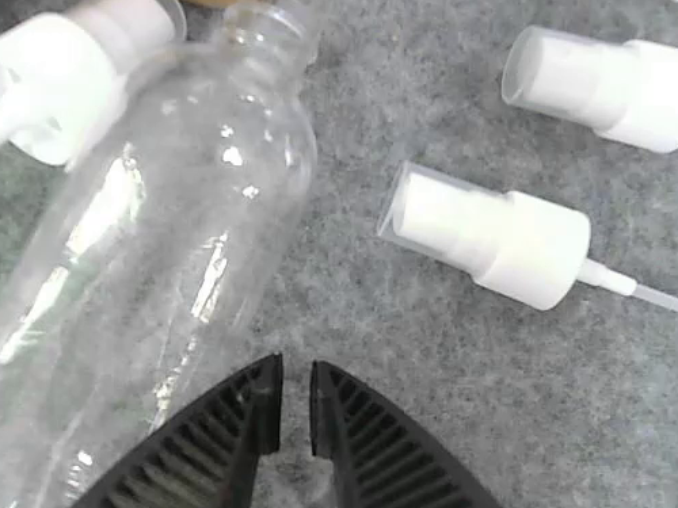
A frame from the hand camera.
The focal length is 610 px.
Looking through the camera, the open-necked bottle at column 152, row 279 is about 13.6 centimetres away.
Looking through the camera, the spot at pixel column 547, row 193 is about 15.2 centimetres away.
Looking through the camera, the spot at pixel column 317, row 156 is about 14.6 centimetres away.
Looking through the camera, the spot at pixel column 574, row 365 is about 14.8 centimetres away.
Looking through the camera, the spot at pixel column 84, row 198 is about 13.5 centimetres away.
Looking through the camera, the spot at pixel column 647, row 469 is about 14.7 centimetres away.
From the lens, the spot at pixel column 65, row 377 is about 13.2 centimetres away.
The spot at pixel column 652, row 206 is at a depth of 15.6 centimetres.
